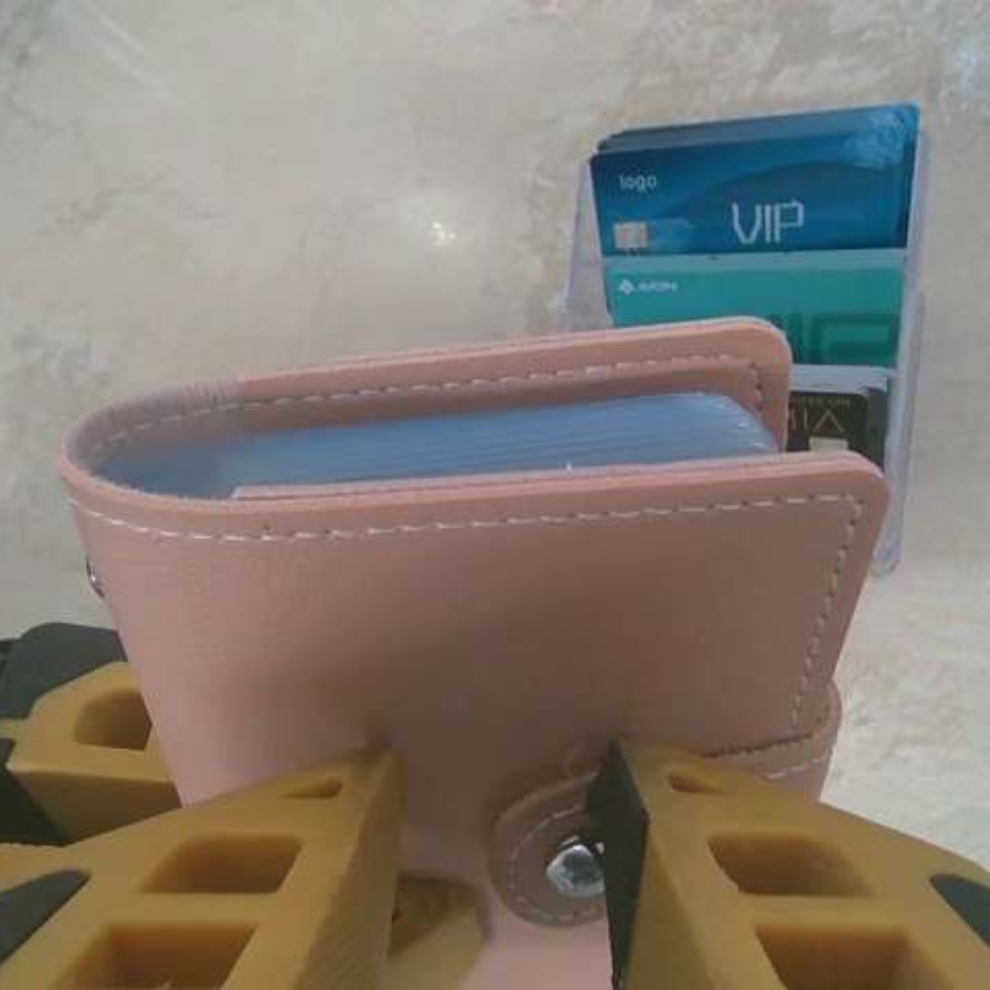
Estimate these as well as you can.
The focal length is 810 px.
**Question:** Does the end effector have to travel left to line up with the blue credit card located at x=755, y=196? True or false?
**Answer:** false

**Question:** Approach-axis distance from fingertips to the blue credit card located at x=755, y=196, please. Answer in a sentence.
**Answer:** The forward distance from the fingertips along the gripper's pointing direction to the blue credit card located at x=755, y=196 is 187 mm.

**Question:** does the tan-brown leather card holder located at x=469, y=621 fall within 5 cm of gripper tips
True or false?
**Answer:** true

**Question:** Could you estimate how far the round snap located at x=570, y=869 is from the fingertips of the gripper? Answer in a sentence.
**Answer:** The separation between the fingertips and the round snap located at x=570, y=869 measures 14 mm.

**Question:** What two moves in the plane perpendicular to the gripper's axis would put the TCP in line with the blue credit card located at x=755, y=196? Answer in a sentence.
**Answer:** Aligning the claw with the blue credit card located at x=755, y=196 in the end effector's frame takes 73 mm to the right and 42 mm up.

